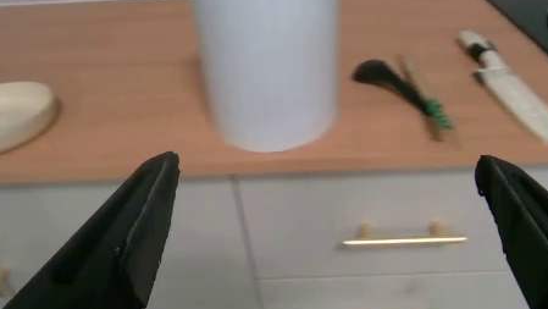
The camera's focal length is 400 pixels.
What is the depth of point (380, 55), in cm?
57.6
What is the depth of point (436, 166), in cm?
41.2
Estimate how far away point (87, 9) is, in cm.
81.3
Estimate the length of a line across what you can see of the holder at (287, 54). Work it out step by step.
True size ≈ 12.8 cm
Edge pixels: (201, 54), (337, 54)
Size in the image = 337 - 201 = 136 px
